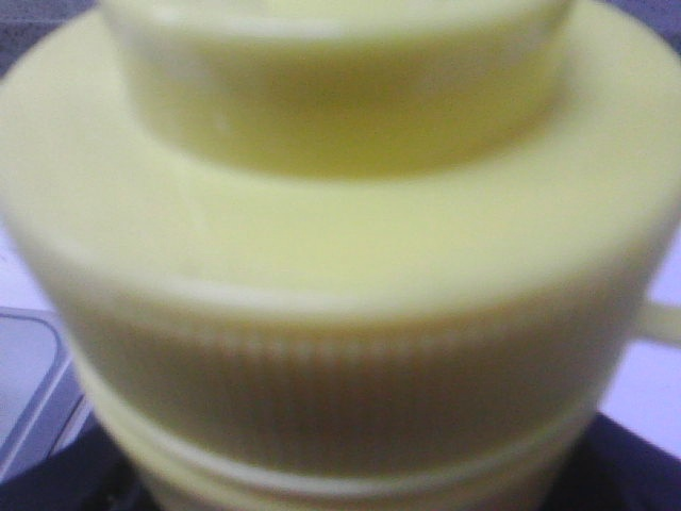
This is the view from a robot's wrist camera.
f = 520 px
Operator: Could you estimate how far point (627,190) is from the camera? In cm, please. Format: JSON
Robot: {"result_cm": 8.6}
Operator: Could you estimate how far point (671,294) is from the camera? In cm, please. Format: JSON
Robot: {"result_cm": 24.8}
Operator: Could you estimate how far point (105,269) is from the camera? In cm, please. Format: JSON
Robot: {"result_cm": 6.6}
